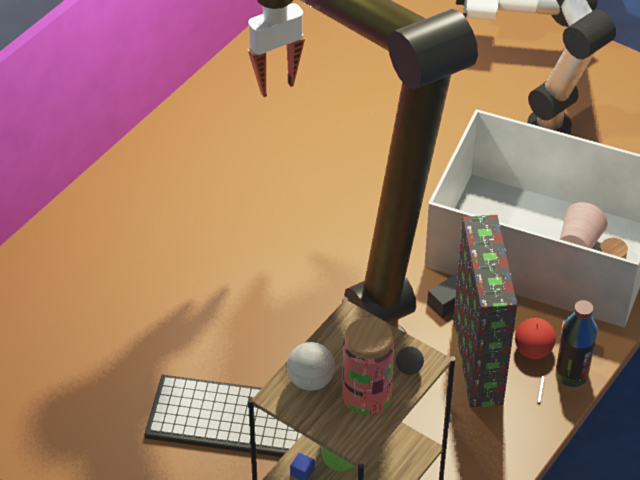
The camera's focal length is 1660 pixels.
> Tell me how far into the scene the jar at <367, 366> sits, measured from the camera.
2.21 meters.
> What depth would a depth sensor at the camera report for the bottle at <576, 346>?
2.80 meters.
> Does the ball at <310, 366> lie beyond 6 meters of the camera? (Y/N)
N.
> What depth does the camera see point <22, 211> at?
3.11 meters.
> What margin of depth does point <626, 224> have over the box at <484, 310>?
0.47 meters.
> What's the distance to point <574, 196> from the camera position?
3.15 meters.
> What is the distance between the camera and point <172, 94>?
3.38 meters.
